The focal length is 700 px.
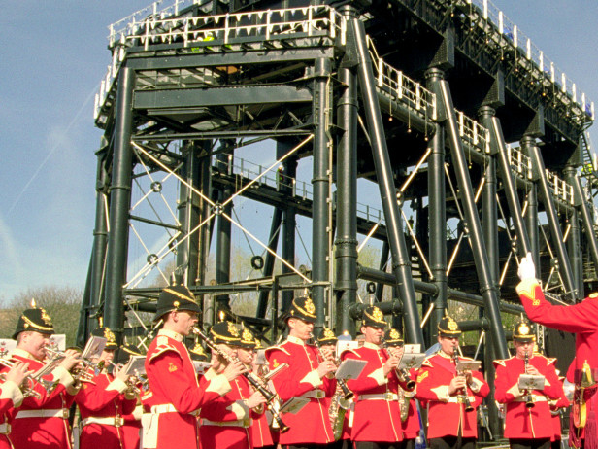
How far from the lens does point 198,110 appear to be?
21.1m

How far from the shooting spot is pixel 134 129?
68.8 feet

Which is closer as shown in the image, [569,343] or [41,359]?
[41,359]

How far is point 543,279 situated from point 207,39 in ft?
75.1

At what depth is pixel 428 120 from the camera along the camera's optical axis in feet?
74.7

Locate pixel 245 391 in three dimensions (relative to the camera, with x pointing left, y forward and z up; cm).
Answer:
(52, 676, -162)

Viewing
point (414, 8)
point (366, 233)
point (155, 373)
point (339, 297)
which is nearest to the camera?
point (155, 373)

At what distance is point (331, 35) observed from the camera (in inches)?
759

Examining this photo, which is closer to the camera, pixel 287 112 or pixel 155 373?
pixel 155 373

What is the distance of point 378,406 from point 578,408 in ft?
8.63

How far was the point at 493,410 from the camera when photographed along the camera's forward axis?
70.2 ft

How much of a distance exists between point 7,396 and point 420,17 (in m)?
20.4

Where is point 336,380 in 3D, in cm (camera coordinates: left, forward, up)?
(-38, 696, -157)

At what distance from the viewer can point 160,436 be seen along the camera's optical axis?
5419 mm

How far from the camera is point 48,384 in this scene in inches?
257

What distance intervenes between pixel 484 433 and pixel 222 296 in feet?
35.0

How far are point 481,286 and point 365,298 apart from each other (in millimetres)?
20390

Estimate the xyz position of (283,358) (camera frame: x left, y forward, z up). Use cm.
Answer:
(15, 699, -134)

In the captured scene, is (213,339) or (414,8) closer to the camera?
(213,339)

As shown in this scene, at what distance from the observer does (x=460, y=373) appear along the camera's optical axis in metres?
8.28

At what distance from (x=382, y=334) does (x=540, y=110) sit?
25.3 meters

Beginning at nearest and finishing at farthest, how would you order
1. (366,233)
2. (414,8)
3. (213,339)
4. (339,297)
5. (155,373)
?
(155,373) → (213,339) → (339,297) → (414,8) → (366,233)

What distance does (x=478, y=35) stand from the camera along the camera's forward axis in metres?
25.8
